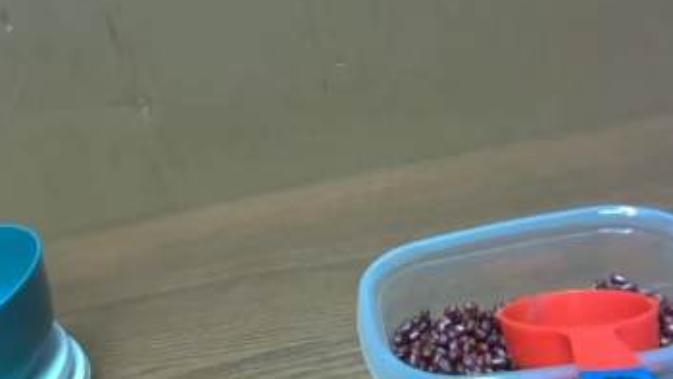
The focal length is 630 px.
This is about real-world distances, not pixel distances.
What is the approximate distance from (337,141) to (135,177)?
20.6 cm

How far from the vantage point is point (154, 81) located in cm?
57.7

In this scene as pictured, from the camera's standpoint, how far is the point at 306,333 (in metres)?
0.413

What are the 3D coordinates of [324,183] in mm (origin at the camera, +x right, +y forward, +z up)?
(-15, 626, 5)

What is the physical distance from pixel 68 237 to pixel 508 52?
46.7 cm

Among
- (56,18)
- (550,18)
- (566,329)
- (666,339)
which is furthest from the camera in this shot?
(550,18)

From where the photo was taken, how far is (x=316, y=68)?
58.3 cm

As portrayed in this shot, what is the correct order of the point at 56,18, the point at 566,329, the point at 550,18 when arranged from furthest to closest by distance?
the point at 550,18 → the point at 56,18 → the point at 566,329

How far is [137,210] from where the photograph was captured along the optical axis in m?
0.630

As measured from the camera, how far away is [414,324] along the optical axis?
0.344m

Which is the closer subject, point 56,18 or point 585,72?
point 56,18

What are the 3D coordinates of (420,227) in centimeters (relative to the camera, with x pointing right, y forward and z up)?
(6.3, 51.3, -3.1)

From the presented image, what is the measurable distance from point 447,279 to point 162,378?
0.633 ft

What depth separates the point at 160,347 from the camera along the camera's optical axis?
425mm

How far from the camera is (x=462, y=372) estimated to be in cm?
31.7

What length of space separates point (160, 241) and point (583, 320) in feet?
1.263

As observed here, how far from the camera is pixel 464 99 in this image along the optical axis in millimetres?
605

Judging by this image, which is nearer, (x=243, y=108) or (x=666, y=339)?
(x=666, y=339)

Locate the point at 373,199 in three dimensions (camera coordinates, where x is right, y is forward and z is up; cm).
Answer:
(3.1, 57.3, -0.9)

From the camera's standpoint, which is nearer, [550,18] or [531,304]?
[531,304]

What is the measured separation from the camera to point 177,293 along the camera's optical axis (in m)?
0.487

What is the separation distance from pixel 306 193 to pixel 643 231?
32.8 cm

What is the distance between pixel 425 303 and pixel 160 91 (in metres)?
0.351
